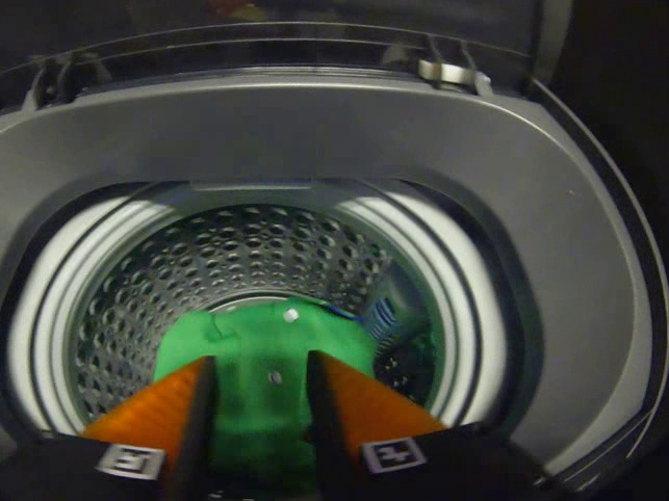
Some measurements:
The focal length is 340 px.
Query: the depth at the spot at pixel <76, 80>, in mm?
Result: 140
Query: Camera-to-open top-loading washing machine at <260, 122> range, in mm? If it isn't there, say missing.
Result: 168
